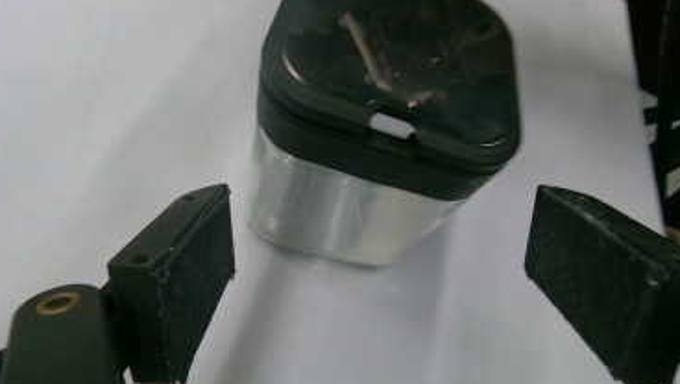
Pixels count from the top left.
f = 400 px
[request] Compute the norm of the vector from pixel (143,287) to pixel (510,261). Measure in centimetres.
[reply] It comes to 17.7 centimetres.
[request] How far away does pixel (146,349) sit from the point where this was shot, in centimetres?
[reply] 6.7 centimetres, roughly.
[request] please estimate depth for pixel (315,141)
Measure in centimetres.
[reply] Around 10.5 centimetres.
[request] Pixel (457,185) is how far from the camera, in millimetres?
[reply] 110 millimetres.
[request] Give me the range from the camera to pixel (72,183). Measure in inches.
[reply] It's 6.3 inches away.
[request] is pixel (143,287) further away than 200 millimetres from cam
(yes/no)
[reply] No.
